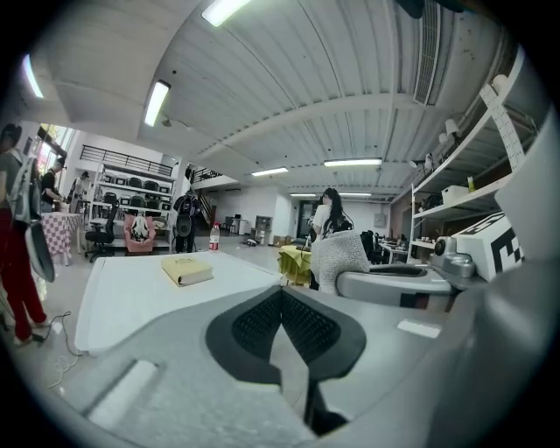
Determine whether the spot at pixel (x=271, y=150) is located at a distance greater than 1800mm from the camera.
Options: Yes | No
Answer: Yes
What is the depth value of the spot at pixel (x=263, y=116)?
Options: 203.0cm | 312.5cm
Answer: 203.0cm
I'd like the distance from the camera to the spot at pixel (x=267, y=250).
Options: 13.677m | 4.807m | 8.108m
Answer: 4.807m
